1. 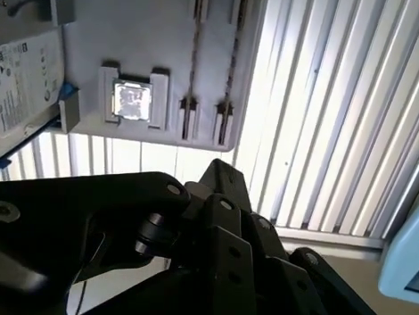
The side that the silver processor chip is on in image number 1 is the left.
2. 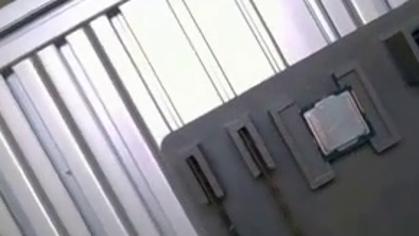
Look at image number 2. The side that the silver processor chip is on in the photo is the right.
